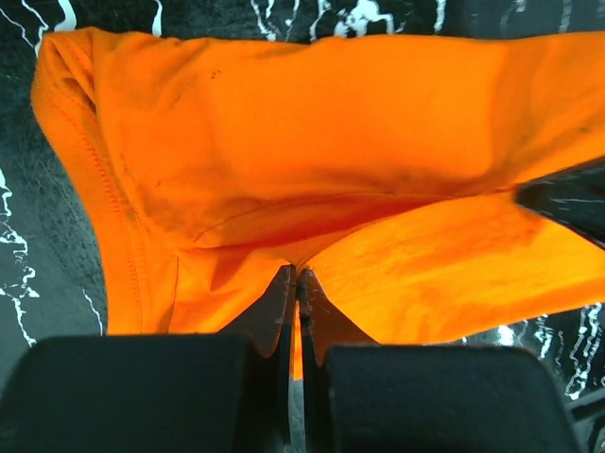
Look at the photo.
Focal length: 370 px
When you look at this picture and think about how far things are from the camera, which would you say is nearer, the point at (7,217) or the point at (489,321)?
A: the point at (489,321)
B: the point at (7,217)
B
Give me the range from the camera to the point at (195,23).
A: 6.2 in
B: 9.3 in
A
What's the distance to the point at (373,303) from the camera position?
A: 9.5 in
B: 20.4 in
A
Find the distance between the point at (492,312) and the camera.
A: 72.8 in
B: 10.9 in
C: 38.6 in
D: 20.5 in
B
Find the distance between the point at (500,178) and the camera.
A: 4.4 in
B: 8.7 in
B
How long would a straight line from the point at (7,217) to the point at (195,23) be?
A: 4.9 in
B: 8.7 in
A
